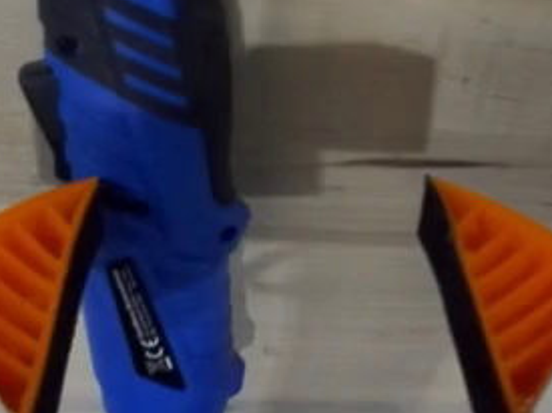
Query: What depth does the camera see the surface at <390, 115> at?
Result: Seen from the camera, the surface at <390, 115> lies at a depth of 0.239 m.
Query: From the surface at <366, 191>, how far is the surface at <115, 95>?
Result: The actual distance between the surface at <366, 191> and the surface at <115, 95> is close to 0.105 m.
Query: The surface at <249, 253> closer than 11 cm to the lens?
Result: No
